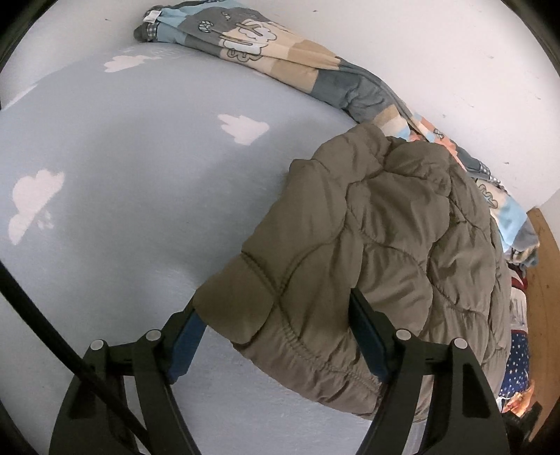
**Question:** camera to the spot at (378, 146) distance pls
[meters] No need to be exact.
**Answer:** 0.21 m.

**Question:** For this photo, is the spot at (139, 108) or the spot at (424, 264) closer to the camera?
**Answer:** The spot at (424, 264).

**Question:** am i right that the spot at (191, 202) is further from camera than the spot at (175, 130)
**Answer:** No.

**Question:** Work out how far the spot at (436, 152) is from the camera's viewpoint. [meters] No need to be exact.
**Answer:** 0.18 m.

**Question:** How far would I have to move to get from the spot at (175, 130) to the spot at (191, 202) in a straight line in meters? No need to be exact.
**Answer:** 0.12 m.

